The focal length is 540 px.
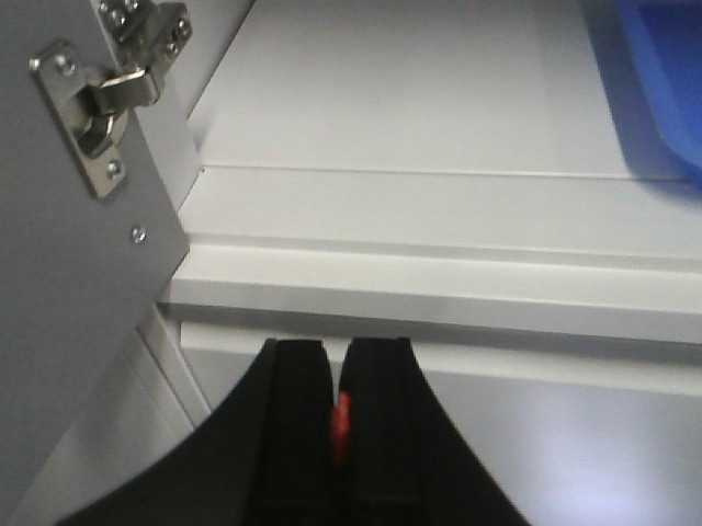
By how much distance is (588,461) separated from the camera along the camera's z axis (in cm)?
35.1

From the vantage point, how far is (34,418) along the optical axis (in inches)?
8.11

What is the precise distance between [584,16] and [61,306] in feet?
1.393

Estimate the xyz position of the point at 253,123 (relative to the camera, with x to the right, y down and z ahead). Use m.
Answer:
(-0.057, -0.081, 0.371)

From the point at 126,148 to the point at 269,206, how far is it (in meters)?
0.092

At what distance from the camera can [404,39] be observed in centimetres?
43.4

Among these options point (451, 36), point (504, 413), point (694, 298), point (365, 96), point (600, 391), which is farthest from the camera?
point (451, 36)

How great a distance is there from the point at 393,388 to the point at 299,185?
23.4cm

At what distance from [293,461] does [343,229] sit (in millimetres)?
215

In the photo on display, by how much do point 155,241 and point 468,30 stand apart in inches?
12.11

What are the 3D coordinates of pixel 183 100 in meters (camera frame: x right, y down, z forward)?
(-0.107, -0.098, 0.380)

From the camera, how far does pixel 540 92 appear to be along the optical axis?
0.365 meters

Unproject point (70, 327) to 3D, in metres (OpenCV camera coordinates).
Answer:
(-0.106, 0.034, 0.218)

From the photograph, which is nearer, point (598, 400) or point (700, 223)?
point (700, 223)

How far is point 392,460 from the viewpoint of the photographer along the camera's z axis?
0.256ft

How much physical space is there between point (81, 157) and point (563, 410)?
0.922 feet

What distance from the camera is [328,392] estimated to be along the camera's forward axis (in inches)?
3.77

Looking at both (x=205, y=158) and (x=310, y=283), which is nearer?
(x=310, y=283)

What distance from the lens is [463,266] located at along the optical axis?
10.77 inches

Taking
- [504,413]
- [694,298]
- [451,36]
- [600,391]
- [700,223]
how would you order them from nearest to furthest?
1. [694,298]
2. [700,223]
3. [600,391]
4. [504,413]
5. [451,36]

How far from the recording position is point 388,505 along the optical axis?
0.234 feet

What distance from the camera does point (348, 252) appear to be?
28.7cm

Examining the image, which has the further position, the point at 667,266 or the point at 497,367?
the point at 497,367
